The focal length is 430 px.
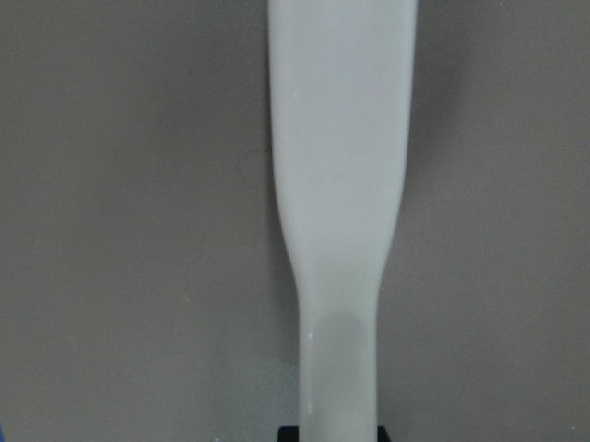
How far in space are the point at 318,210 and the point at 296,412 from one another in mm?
160

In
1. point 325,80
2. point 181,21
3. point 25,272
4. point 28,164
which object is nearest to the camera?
point 325,80

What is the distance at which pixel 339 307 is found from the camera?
0.543ft

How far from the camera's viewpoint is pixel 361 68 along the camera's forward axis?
0.153 meters

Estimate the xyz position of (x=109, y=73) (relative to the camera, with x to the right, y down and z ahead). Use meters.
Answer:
(-0.088, -0.069, 0.201)

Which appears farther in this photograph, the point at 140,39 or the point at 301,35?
the point at 140,39

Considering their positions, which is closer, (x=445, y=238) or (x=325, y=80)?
(x=325, y=80)

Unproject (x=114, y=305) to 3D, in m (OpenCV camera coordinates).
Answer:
(-0.103, 0.049, 0.243)

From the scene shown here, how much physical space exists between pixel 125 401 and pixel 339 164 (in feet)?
0.691

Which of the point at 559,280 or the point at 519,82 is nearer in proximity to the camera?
the point at 519,82

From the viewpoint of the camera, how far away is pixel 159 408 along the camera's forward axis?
26.6 cm

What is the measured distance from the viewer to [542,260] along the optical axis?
0.225 meters

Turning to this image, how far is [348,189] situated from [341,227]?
0.58 inches

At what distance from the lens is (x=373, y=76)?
0.154 meters

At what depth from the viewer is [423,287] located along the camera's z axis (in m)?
0.233

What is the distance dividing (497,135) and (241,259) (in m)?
0.143

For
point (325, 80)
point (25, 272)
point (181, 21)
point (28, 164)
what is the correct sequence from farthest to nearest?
point (25, 272) > point (28, 164) > point (181, 21) > point (325, 80)

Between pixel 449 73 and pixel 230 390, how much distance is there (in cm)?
21.4

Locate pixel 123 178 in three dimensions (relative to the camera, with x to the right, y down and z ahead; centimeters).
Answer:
(-8.8, -2.1, 21.8)

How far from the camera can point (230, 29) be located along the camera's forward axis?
193 mm

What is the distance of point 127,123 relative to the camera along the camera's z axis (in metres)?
0.208

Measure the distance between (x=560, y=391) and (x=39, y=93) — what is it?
329 mm

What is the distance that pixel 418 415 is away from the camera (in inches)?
10.28
